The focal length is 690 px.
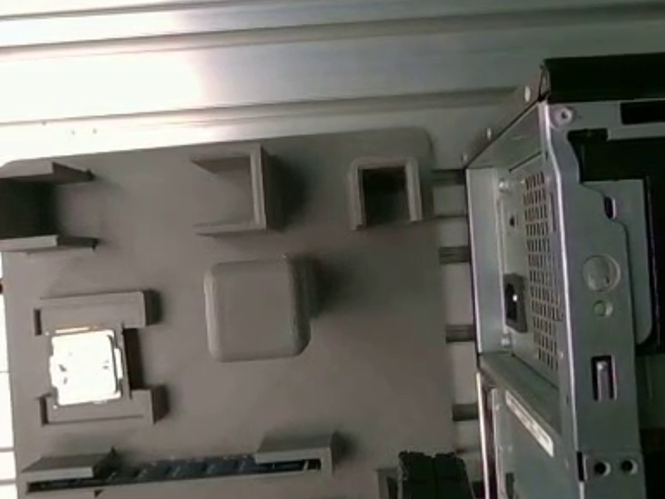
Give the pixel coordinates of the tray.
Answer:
(266, 185)

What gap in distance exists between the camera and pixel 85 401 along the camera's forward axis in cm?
34.0

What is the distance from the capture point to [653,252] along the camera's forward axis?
173 millimetres

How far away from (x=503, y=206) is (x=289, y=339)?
0.157m

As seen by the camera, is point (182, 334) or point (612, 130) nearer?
point (612, 130)

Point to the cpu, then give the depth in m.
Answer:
[85,363], 0.340 m

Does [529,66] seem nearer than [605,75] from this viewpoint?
No

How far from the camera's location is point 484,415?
33.0 centimetres

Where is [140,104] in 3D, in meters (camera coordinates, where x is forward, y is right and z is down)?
(0.358, -0.099, -0.075)

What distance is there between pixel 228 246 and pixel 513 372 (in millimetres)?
153

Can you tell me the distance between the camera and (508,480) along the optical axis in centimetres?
27.1

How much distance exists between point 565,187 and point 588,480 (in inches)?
2.95

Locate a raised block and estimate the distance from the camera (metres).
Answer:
[256,304], 0.205 metres

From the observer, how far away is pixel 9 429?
0.363 m

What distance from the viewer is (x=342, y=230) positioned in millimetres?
344

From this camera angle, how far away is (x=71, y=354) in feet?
1.116

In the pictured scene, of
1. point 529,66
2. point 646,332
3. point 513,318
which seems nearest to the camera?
point 646,332

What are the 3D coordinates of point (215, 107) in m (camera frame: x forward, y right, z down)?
(0.355, -0.060, -0.073)

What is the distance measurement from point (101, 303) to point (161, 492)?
0.099 m

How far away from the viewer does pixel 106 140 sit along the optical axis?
35.9 cm
